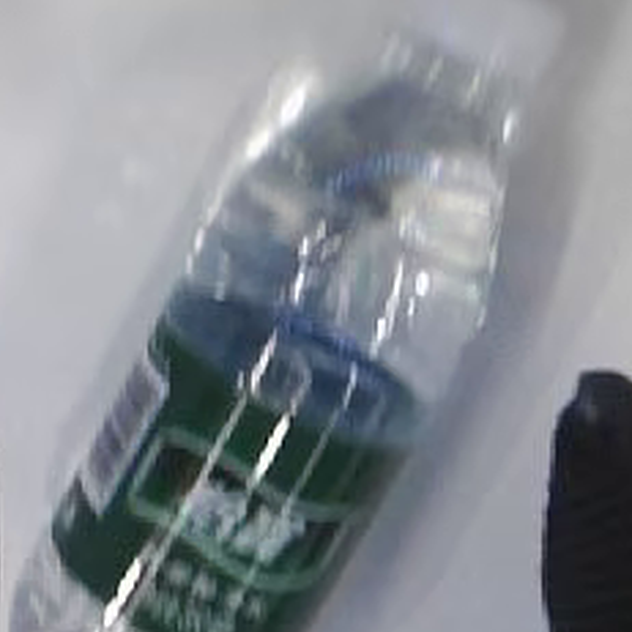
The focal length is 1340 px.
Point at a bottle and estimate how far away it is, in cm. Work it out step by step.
Pixel: (326, 310)
Endpoints: (168, 307), (419, 435)
Span in the image = sqrt((419 - 168)**2 + (435 - 307)**2) = 282 px
Actual span ~ 5.6 cm
Distance = focal length * actual span / span in the image = 1340 * 5.6 / 282 = 26.6 cm
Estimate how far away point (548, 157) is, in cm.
29.8
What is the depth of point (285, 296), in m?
0.26
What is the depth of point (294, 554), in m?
0.26
